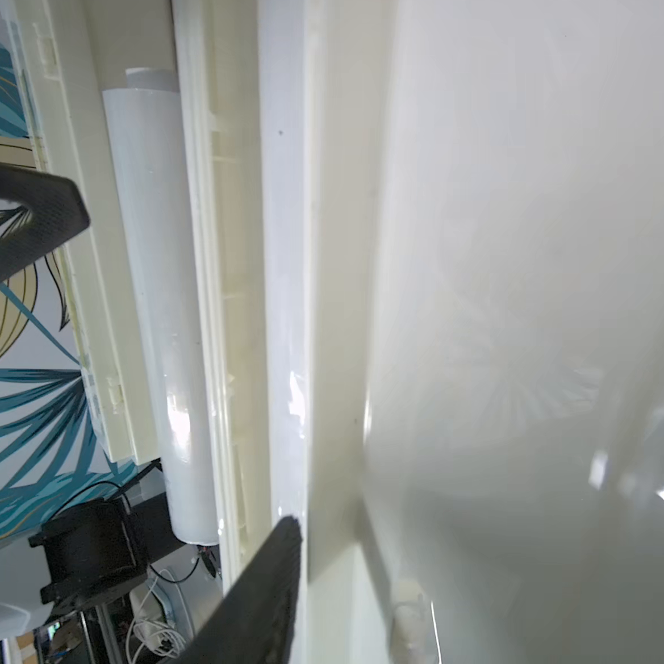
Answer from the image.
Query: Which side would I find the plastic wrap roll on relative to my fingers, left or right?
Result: From what I can see, left.
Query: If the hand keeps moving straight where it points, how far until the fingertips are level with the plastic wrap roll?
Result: The plastic wrap roll is 7.0 inches ahead.
